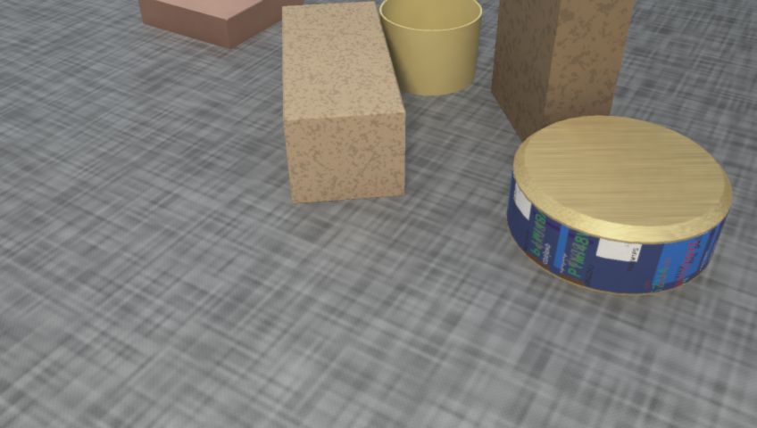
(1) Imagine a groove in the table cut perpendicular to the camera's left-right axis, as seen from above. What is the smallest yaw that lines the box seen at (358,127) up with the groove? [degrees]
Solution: 6
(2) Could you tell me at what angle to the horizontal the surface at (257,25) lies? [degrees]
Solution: 90
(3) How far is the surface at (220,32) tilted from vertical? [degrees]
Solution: 0
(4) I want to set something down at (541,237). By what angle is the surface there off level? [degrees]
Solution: 90
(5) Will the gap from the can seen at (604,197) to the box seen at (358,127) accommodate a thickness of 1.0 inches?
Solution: Yep
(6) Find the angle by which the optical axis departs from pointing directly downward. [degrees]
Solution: 51
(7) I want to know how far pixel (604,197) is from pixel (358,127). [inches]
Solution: 4.1
